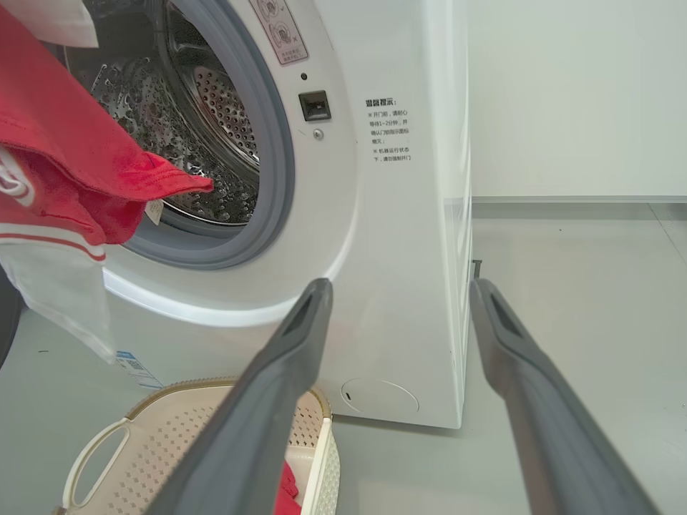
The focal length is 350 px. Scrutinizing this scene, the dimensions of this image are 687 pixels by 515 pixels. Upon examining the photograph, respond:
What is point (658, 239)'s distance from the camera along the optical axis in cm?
71.4

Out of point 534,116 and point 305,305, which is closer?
point 305,305

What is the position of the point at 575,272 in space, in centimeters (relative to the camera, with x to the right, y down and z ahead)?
(48.9, 3.1, 69.3)

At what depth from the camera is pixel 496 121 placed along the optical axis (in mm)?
754

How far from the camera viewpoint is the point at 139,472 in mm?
467

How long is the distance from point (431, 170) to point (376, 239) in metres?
0.080

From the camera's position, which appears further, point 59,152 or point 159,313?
point 159,313

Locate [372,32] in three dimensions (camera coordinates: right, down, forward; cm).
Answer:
(1.7, -13.5, 20.9)

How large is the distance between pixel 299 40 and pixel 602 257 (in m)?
0.774

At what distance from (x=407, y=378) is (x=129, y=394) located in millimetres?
577

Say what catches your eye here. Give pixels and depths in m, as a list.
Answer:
- steel drum (215, 108): 0.699 m

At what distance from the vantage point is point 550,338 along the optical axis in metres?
0.579

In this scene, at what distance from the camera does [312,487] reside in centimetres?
33.3

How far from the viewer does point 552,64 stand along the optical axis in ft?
2.109

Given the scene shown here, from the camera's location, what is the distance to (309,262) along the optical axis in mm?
370

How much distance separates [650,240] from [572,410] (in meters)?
0.934

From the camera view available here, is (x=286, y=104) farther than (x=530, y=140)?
No

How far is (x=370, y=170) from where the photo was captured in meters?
0.265
